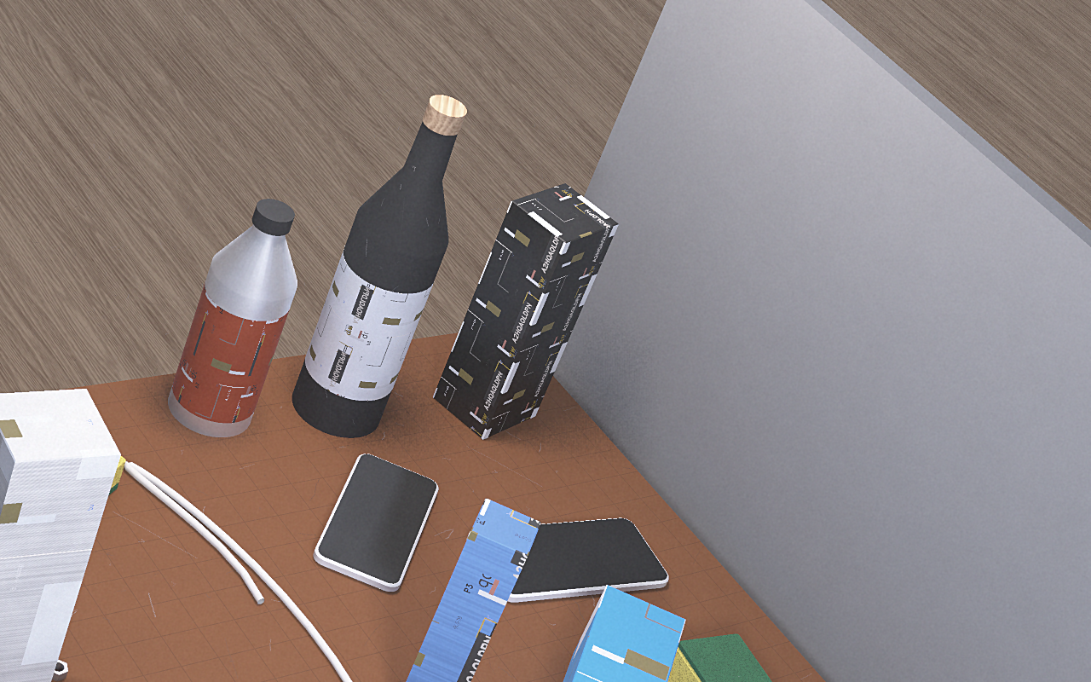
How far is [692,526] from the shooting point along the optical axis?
1.945 metres

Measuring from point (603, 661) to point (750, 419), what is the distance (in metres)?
0.348

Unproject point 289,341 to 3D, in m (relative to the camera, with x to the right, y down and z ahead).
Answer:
(-0.344, 0.001, 2.999)

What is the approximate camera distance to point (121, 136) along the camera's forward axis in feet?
10.700

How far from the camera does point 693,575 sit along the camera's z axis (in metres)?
1.838

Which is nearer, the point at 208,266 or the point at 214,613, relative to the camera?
the point at 214,613

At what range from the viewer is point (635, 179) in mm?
1949

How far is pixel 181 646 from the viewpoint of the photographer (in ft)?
5.157

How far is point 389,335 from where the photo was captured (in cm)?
177.1

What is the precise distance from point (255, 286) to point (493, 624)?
0.344 m

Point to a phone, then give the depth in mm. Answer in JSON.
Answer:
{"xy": [587, 561], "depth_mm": 1792}

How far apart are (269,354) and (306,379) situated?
0.256ft

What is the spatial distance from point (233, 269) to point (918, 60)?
9.900 ft

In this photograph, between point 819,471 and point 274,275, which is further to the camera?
point 819,471

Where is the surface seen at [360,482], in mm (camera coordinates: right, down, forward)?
(-147, 113, 1773)

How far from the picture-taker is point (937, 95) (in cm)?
439.1

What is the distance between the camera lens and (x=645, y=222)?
194.6 centimetres

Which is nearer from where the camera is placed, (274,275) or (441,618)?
(441,618)
